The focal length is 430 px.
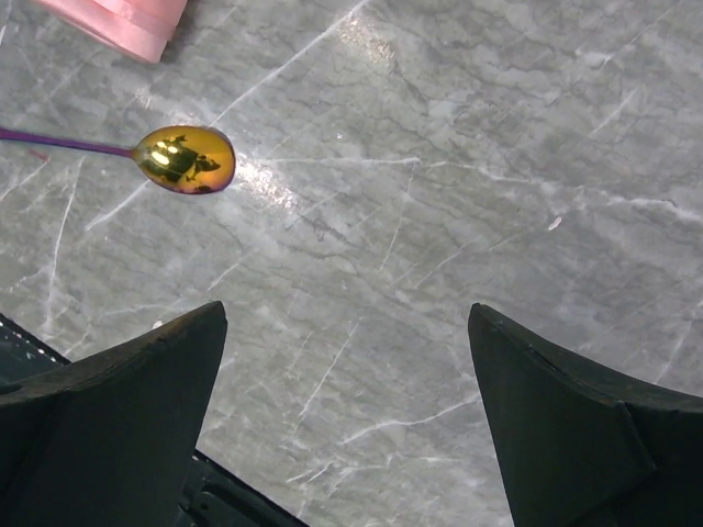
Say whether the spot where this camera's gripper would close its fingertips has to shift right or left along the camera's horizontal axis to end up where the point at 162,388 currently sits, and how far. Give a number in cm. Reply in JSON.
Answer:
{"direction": "left", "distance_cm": 4.2}

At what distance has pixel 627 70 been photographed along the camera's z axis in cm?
21.2

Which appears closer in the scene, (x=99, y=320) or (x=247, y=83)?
(x=247, y=83)

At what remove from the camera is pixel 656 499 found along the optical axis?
59 millimetres

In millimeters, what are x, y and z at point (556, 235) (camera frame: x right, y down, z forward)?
(109, -14, 238)

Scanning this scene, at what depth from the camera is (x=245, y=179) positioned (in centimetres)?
26.1

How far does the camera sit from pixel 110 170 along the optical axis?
27.5 cm

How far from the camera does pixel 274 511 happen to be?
0.325 meters

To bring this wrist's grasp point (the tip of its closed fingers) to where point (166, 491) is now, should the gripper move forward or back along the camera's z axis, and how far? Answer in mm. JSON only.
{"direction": "back", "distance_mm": 43}

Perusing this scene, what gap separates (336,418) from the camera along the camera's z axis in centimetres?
29.4

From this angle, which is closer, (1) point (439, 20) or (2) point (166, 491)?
(2) point (166, 491)

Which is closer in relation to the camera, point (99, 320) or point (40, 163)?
point (40, 163)

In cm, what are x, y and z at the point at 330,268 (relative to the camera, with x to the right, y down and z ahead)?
(-1.8, 0.4, 26.6)

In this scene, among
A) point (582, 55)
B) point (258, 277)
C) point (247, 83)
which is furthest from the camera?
point (258, 277)

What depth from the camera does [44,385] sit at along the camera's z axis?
79 mm

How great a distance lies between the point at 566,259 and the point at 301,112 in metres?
0.170

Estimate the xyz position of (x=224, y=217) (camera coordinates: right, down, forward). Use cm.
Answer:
(-8.4, -2.7, 26.9)

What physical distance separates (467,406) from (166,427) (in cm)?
21.1

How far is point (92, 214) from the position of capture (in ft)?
0.937

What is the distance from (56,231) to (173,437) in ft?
0.832

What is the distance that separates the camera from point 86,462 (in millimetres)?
76

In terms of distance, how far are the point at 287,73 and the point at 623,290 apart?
0.734 ft

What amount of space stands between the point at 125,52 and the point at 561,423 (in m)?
0.271

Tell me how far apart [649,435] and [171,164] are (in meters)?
0.254

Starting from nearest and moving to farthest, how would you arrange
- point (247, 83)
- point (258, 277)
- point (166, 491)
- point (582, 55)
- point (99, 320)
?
point (166, 491)
point (582, 55)
point (247, 83)
point (258, 277)
point (99, 320)

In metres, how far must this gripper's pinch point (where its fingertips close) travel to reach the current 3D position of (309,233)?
0.121

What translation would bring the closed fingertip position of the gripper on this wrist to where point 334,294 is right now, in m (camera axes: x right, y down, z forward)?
(-0.010, 0.002, 0.121)
